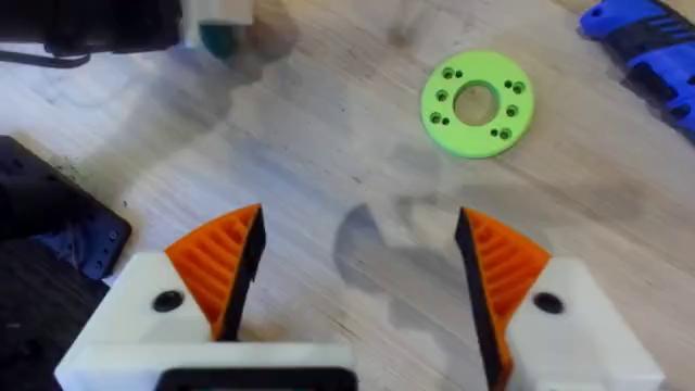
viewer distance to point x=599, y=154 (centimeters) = 32.6
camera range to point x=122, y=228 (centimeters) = 41.0
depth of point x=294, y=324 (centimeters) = 38.6
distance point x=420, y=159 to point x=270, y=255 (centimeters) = 17.2
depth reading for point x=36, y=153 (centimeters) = 44.5
